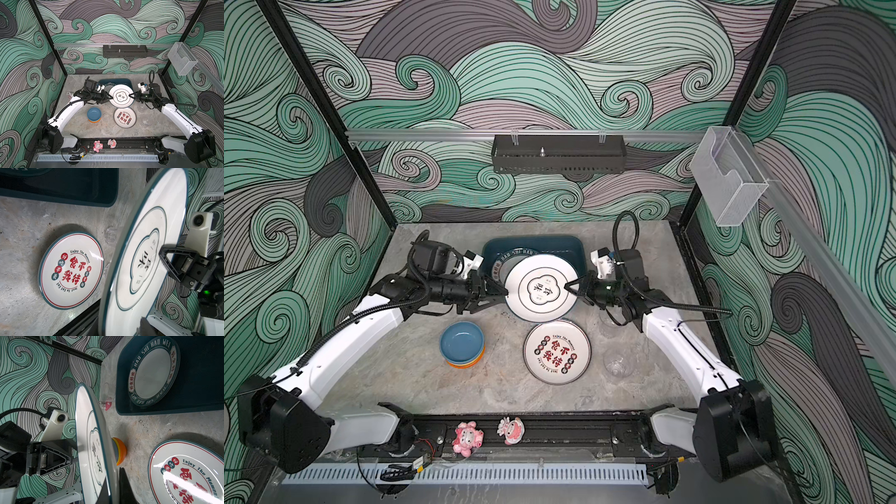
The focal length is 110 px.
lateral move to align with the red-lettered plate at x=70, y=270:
Left by 13.3 cm.
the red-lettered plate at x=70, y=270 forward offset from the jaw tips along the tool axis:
19.9 cm.
